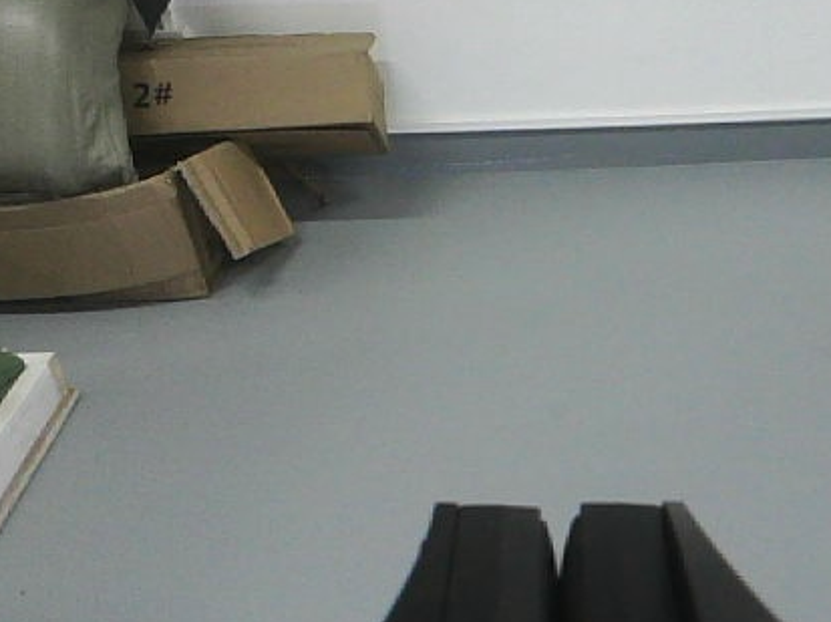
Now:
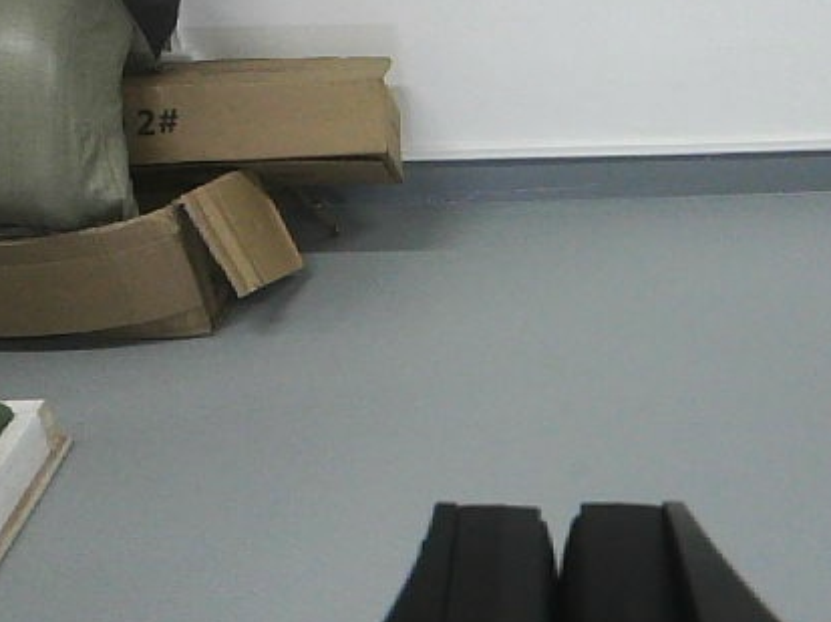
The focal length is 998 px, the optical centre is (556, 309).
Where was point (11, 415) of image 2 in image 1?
[23, 366]
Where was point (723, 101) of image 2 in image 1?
[693, 74]
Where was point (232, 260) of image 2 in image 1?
[227, 225]
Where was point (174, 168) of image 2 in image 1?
[169, 138]
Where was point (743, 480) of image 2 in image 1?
[711, 416]
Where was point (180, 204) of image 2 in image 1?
[177, 170]
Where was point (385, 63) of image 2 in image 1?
[369, 38]
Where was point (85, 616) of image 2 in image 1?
[101, 545]
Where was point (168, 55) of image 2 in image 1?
[161, 32]
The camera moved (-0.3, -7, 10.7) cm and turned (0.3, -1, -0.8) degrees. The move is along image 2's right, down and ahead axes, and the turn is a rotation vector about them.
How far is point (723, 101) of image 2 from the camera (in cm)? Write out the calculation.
In image 1: (693, 74)
Lens distortion: small
Without the rotation = (693, 74) rotated by (-0.3, 1, 0.8) degrees = (714, 81)
Parallax in y = 81 − 101 = -20 px
Pixels from centre = 81 − 309 = -228 px
Depth = (focal length × move down − pixels from centre × move ahead) / parallax = (998 × (-7) − (-228) × 10.7) / (-20) = (-6986 − (-2439.6)) / (-20) = -4546.4 / (-20) = 227.3 cm
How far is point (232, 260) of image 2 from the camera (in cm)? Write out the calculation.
In image 1: (227, 225)
Lens distortion: small
Without the rotation = (227, 225) rotated by (-0.3, 1, 0.8) degrees = (247, 226)
Parallax in y = 226 − 260 = -34 px
Pixels from centre = 226 − 309 = -83 px
Depth = (focal length × move down − pixels from centre × move ahead) / parallax = (998 × (-7) − (-83) × 10.7) / (-34) = (-6986 − (-888.1)) / (-34) = -6097.9 / (-34) = 179.3 cm
